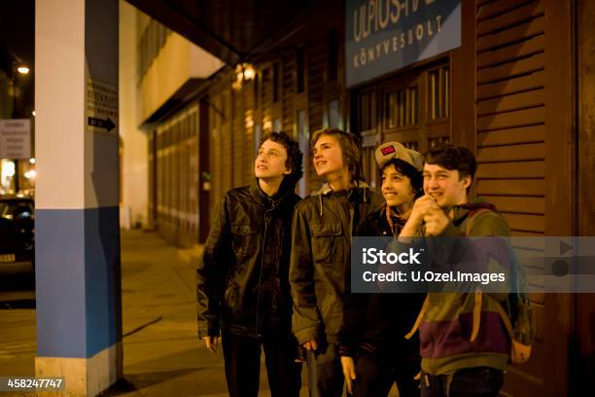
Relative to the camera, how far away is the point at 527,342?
2.76 meters

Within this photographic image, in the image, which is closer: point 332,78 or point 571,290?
point 571,290

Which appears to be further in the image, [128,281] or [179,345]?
[128,281]

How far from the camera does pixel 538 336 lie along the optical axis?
5000mm

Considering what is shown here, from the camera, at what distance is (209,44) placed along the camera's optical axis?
11.8 m

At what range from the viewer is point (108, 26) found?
19.2 feet

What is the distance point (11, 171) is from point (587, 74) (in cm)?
2361

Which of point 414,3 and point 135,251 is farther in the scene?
point 135,251

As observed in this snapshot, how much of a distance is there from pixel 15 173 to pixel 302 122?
30.1 ft

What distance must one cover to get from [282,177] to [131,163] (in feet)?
99.2

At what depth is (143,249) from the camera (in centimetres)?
2088

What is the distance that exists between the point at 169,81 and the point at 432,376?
16976 mm

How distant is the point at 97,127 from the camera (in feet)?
18.8

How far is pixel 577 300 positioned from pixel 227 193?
95.3 inches

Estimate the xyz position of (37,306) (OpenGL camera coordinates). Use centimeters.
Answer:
(-210, -87, -562)

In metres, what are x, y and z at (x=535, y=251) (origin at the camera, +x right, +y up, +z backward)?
(1.71, -0.38, -5.01)

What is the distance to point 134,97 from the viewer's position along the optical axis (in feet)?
105

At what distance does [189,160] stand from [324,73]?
1104cm

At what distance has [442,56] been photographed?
623 cm

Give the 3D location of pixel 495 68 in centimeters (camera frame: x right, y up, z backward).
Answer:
(156, 102, -549)

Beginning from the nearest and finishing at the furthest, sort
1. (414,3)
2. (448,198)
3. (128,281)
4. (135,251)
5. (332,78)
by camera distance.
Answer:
1. (448,198)
2. (414,3)
3. (332,78)
4. (128,281)
5. (135,251)

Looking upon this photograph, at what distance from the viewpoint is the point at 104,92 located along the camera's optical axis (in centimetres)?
584

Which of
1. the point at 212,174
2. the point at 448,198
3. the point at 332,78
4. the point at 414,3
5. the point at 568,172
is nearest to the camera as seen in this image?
the point at 448,198
